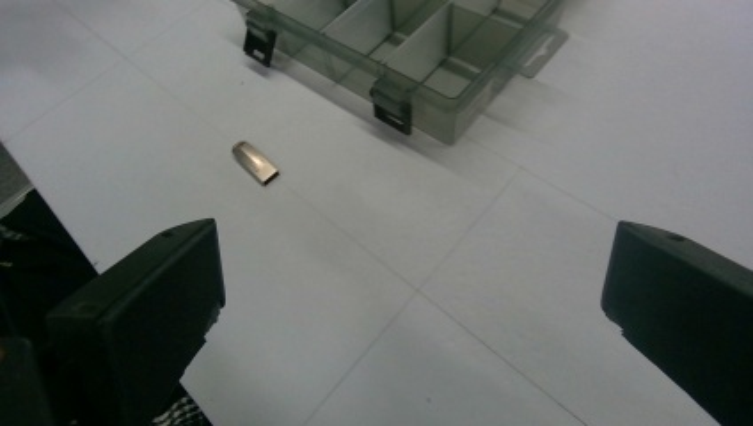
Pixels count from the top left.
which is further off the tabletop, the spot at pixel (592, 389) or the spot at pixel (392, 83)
the spot at pixel (392, 83)

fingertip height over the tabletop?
8.7 cm

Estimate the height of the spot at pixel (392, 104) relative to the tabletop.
2.7 cm

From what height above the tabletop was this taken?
19.0 cm

